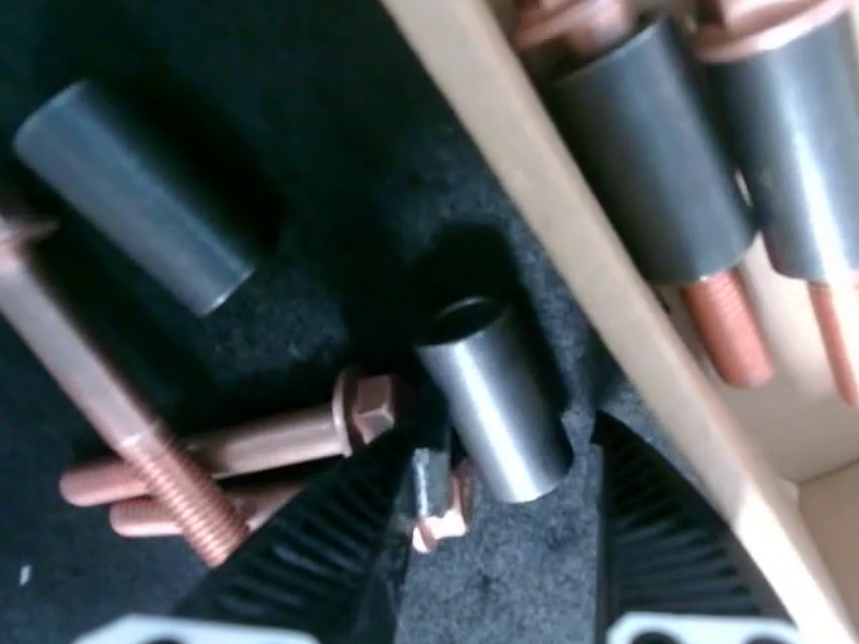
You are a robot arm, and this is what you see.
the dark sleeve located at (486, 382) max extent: 40 mm
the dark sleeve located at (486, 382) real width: 18 mm
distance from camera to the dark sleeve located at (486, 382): 119 mm
